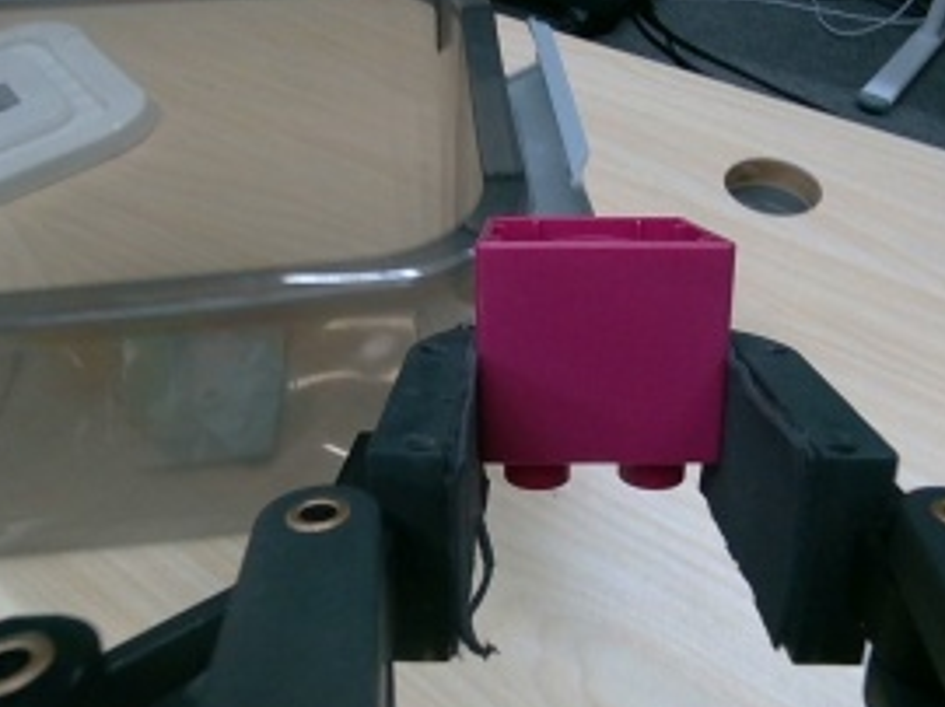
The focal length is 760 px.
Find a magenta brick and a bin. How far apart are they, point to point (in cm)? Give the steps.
Magenta brick: pixel (600, 351), depth ≈ 9.2 cm
Bin: pixel (141, 250), depth ≈ 32.6 cm
Gap in the image plane ≈ 18.0 cm
Depth gap = 32.6 - 9.2 = 23.4 cm
Straight-line distance = √(gap in the image plane² + depth gap²) = √(18.0² + 23.4²) = 29.5 cm
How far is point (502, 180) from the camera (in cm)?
18.1
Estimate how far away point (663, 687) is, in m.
0.228
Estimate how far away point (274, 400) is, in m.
0.200
